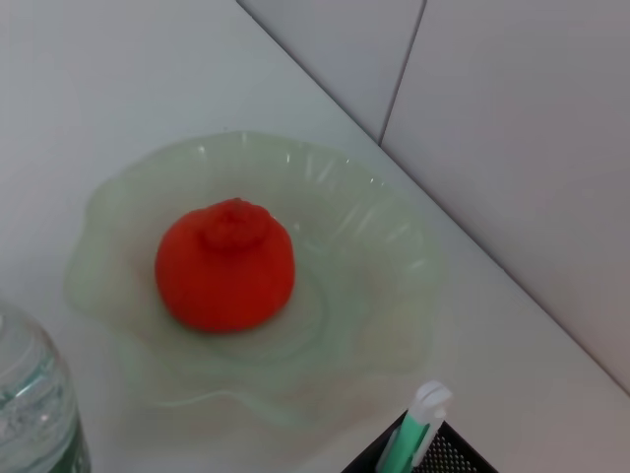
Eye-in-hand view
Pixel (x=6, y=455) has a depth from the camera of 20.7 centimetres.
The distance between the lens and pixel (x=401, y=364) is 38.1 centimetres.
Looking through the camera, pixel (x=584, y=217) is about 38.4 centimetres away.
The depth at pixel (x=571, y=291) is 41.2 centimetres.
A string stretched from pixel (x=615, y=89) to pixel (x=92, y=421) would measure 34.1 centimetres.
From the camera, pixel (x=484, y=31) is more distant than pixel (x=615, y=89) by 6.2 centimetres.
The depth at pixel (x=92, y=421) is 32.2 centimetres.
